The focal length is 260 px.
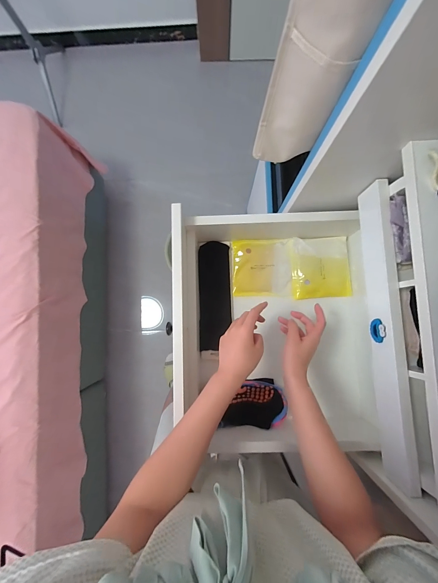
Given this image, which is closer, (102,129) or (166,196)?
(102,129)

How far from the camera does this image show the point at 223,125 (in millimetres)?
1790

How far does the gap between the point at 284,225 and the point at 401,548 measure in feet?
2.224

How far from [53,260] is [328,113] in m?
0.893

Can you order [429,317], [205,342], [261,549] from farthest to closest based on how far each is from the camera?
[205,342] > [429,317] > [261,549]

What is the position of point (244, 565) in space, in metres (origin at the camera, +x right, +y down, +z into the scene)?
(0.021, 0.227, 0.213)

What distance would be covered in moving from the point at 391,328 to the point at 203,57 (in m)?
1.708

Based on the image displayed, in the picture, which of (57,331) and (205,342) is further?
(57,331)

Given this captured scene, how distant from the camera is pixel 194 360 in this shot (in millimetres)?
530

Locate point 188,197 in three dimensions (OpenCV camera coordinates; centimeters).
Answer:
(-23.2, -71.4, 199.4)

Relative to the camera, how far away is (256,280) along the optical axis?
62.3cm

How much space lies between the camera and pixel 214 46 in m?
1.362

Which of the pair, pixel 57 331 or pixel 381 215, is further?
pixel 57 331

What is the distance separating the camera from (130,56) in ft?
5.032

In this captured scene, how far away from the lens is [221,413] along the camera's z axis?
38.5 centimetres

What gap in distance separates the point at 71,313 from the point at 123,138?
4.350 ft

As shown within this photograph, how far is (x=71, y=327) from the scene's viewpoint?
3.159 feet

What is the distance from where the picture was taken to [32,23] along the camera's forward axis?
1.185 m

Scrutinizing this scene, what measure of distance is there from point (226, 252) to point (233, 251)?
17mm

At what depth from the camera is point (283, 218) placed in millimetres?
560

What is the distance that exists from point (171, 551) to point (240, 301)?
0.451 m

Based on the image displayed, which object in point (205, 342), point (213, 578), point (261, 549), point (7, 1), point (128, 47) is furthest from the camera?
point (128, 47)

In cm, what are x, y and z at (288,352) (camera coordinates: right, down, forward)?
(12.0, 10.6, 44.8)
